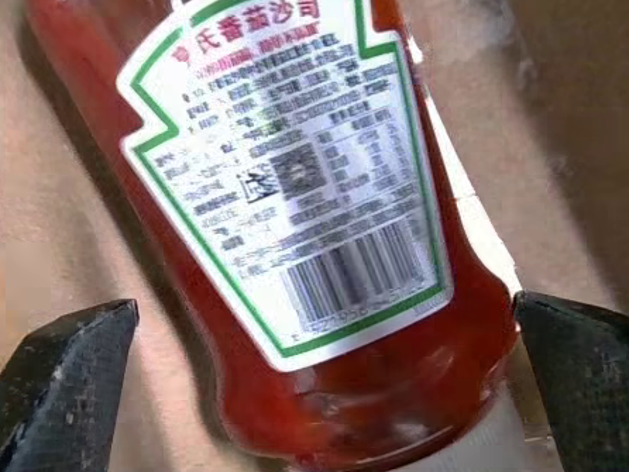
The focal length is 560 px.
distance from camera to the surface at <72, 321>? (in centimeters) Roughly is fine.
About 8 cm.

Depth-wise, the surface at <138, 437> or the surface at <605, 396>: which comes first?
The surface at <605, 396>.

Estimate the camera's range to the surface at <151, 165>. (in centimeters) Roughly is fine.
About 9 cm.

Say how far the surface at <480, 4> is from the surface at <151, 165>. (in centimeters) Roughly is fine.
About 9 cm.

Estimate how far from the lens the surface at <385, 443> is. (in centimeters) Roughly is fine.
About 10 cm.

